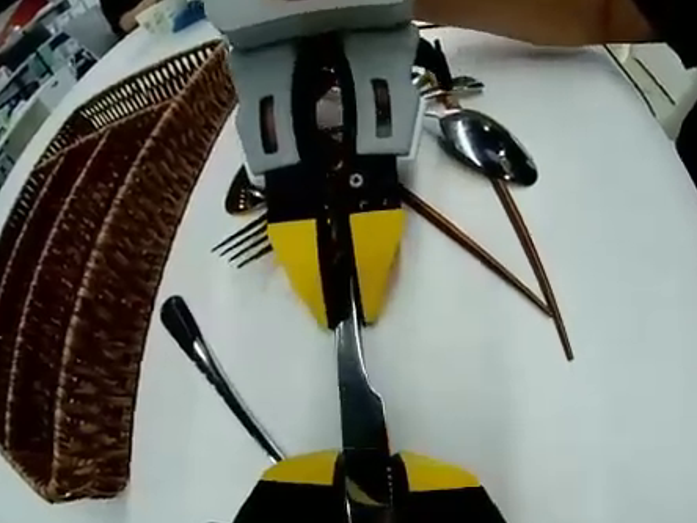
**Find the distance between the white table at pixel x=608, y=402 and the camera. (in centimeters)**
Estimated at 10 centimeters.

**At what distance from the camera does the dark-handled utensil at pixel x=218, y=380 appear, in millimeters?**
About 140 millimeters.

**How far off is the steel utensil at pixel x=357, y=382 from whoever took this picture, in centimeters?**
Roughly 13 centimeters.

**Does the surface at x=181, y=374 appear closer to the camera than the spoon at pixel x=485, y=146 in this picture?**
yes

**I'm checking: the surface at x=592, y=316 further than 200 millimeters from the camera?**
no

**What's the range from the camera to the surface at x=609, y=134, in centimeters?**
It's 18 centimeters away.

